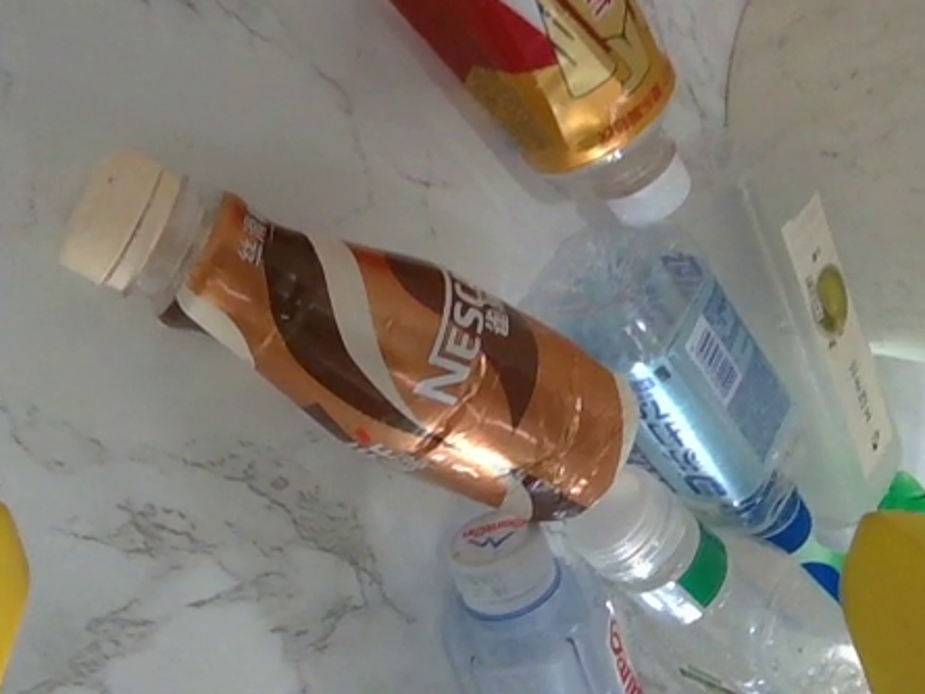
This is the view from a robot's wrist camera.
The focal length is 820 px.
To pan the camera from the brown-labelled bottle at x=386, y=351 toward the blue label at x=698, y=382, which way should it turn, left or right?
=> right
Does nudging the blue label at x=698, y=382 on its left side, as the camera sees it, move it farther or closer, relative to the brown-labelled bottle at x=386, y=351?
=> farther
